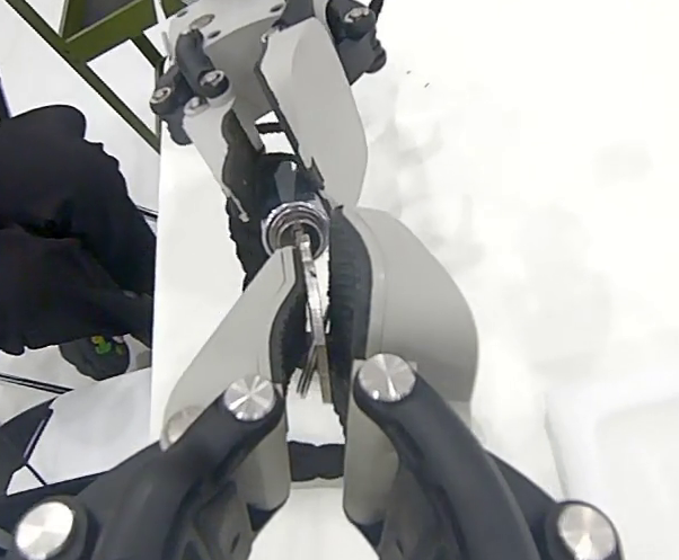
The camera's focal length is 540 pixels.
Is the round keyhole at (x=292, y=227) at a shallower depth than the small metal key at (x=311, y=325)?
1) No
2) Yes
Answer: 1
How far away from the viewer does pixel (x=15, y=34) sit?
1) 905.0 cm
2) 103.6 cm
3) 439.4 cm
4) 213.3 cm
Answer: 4
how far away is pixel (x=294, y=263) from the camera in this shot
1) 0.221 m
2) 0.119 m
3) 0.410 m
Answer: 2
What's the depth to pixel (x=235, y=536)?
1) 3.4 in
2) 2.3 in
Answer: 1
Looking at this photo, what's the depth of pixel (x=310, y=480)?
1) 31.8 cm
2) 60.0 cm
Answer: 1
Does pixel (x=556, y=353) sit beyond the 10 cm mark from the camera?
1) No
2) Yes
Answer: 2
